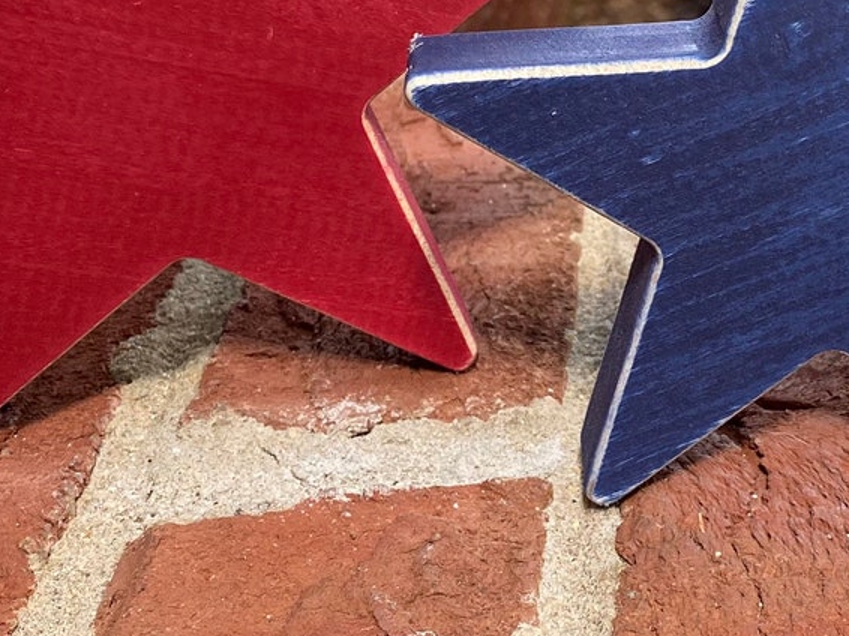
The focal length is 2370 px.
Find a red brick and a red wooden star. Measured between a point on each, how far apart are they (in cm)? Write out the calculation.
Red brick: pixel (489, 278), depth ≈ 37.6 cm
Red wooden star: pixel (132, 32), depth ≈ 31.9 cm
Gap in the image plane ≈ 5.6 cm
Depth gap = 37.6 − 31.9 = 5.7 cm
Straight-line distance = √(gap in the image plane² + depth gap²) = √(5.6² + 5.7²) = 8.0 cm
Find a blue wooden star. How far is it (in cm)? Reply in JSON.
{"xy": [818, 149], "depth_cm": 31.0}
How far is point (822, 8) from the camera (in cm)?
30.3
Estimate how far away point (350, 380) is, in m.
0.350
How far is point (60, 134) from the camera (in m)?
0.325
